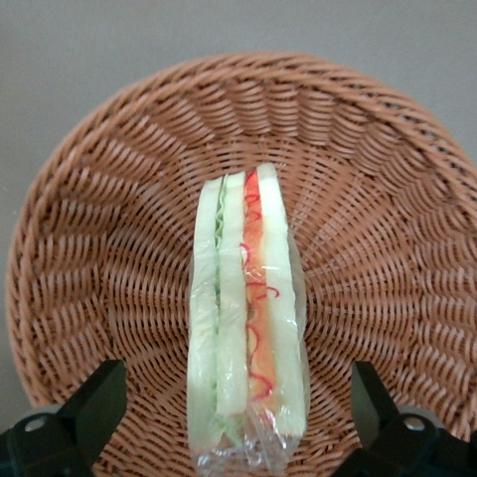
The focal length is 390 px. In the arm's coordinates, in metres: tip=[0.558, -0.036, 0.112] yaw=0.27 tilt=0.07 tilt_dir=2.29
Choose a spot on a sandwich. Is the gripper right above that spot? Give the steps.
Sandwich: at (245, 288)
Spot straight below the gripper: (241, 367)
Error right in the image ≈ 0.001 m
Error up in the image ≈ 0.031 m
Image right, in the arm's axes = (cos(yaw), sin(yaw)) = (cos(0.27), sin(0.27)) = (0.964, 0.267)
Image up, in the arm's axes = (-sin(yaw), cos(yaw)) = (-0.267, 0.964)
Move = error right × image right + error up × image up = 0.001 × (0.964, 0.267) + 0.031 × (-0.267, 0.964) = (-0.007, 0.030) m
New position = tip + move = (0.558, -0.036) + (-0.007, 0.030) = (0.551, -0.006) m
Distance to move = √((-0.007)² + 0.030²) = 0.031 m
Lined up (within 0.02 m)? 0.031 ≥ 0.02, so no
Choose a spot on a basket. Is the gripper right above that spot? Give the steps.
Basket: at (406, 199)
Spot straight below the gripper: (241, 367)
Error right in the image ≈ 0.096 m
Error up in the image ≈ 0.070 m
Image right, in the arm's axes = (cos(yaw), sin(yaw)) = (cos(0.27), sin(0.27)) = (0.964, 0.267)
Image up, in the arm's axes = (-sin(yaw), cos(yaw)) = (-0.267, 0.964)
Move = error right × image right + error up × image up = 0.096 × (0.964, 0.267) + 0.070 × (-0.267, 0.964) = (0.074, 0.093) m
New position = tip + move = (0.558, -0.036) + (0.074, 0.093) = (0.632, 0.057) m
Distance to move = √(0.074² + 0.093²) = 0.119 m
Lined up (within 0.02 m)? 0.119 ≥ 0.02, so no
